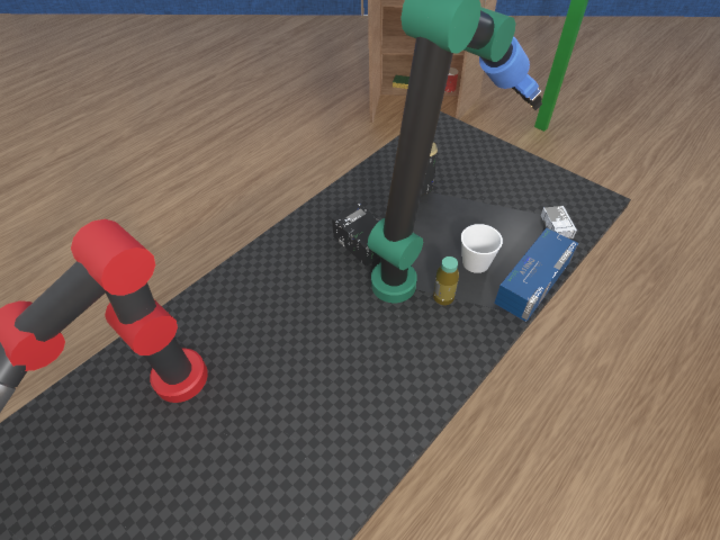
Find the distance between the box at column 558, row 221 and the camera. Tell me briefly.
Answer: Depth: 109.1 cm.
Please verify whether the lens is less than 93 cm from the spot at column 550, row 194.
Answer: No
Give the depth of the cup at column 479, row 243 relative to the camera. Tell me briefly.
Answer: 105.5 cm from the camera.
